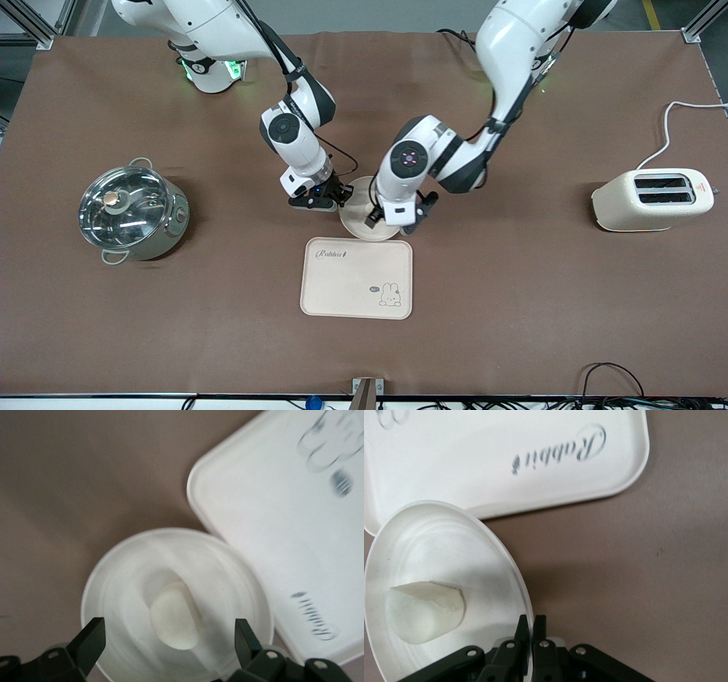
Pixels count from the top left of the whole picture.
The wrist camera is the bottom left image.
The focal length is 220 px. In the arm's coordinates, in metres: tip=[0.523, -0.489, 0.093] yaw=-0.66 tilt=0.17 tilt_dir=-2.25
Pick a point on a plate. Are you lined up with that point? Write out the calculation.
Plate: at (114, 562)
Where the gripper would land: (173, 590)
Offset right in the picture ≈ -0.059 m
Offset up in the picture ≈ 0.032 m
Picture right, in the arm's axes = (cos(yaw), sin(yaw)) = (cos(-0.66), sin(-0.66)) = (0.790, -0.613)
Picture up, in the arm's axes = (-sin(yaw), cos(yaw)) = (0.613, 0.790)
Move = offset right · picture right + offset up · picture up = -0.059 · (0.790, -0.613) + 0.032 · (0.613, 0.790) = (-0.027, 0.061) m
Target = tip + move = (0.523, -0.489) + (-0.027, 0.061) = (0.496, -0.428) m
Length of the move = √((-0.027)² + 0.061²) = 0.067 m
Lined up (within 0.02 m)? 0.067 ≥ 0.02, so no
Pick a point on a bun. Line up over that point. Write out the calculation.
Bun: at (172, 617)
Where the gripper would land: (173, 590)
Offset right in the picture ≈ -0.001 m
Offset up in the picture ≈ -0.026 m
Picture right, in the arm's axes = (cos(yaw), sin(yaw)) = (cos(-0.66), sin(-0.66)) = (0.790, -0.613)
Picture up, in the arm's axes = (-sin(yaw), cos(yaw)) = (0.613, 0.790)
Move = offset right · picture right + offset up · picture up = -0.001 · (0.790, -0.613) + (-0.026) · (0.613, 0.790) = (-0.017, -0.020) m
Target = tip + move = (0.523, -0.489) + (-0.017, -0.020) = (0.506, -0.509) m
Length of the move = √((-0.017)² + (-0.020)²) = 0.026 m
Lined up already (within 0.02 m)? 0.026 ≥ 0.02, so no
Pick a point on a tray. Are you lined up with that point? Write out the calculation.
Tray: at (284, 523)
Where the gripper would land: (173, 590)
Offset right in the picture ≈ 0.117 m
Offset up in the picture ≈ 0.065 m
Picture right, in the arm's axes = (cos(yaw), sin(yaw)) = (cos(-0.66), sin(-0.66)) = (0.790, -0.613)
Picture up, in the arm's axes = (-sin(yaw), cos(yaw)) = (0.613, 0.790)
Move = offset right · picture right + offset up · picture up = 0.117 · (0.790, -0.613) + 0.065 · (0.613, 0.790) = (0.132, -0.020) m
Target = tip + move = (0.523, -0.489) + (0.132, -0.020) = (0.655, -0.509) m
Length of the move = √(0.132² + (-0.020)²) = 0.134 m
Lined up (within 0.02 m)? 0.134 ≥ 0.02, so no
